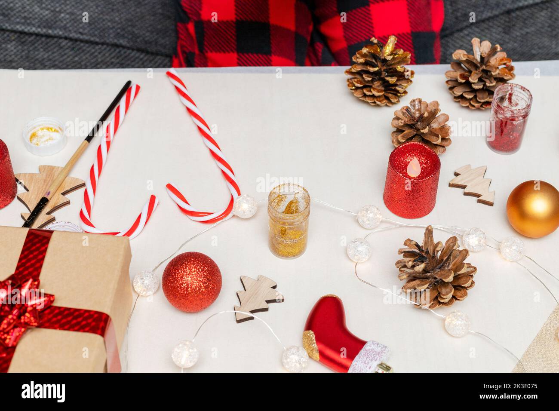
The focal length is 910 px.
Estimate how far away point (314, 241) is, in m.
0.76
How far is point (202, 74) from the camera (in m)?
0.91
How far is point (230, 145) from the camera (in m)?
0.84
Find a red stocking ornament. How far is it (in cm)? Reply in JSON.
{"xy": [340, 341], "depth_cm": 68.3}
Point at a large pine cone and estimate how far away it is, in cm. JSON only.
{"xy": [435, 271], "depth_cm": 70.4}
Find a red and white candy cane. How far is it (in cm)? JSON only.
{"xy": [212, 151], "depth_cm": 82.7}
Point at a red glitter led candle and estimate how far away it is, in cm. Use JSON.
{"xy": [412, 180], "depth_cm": 74.7}
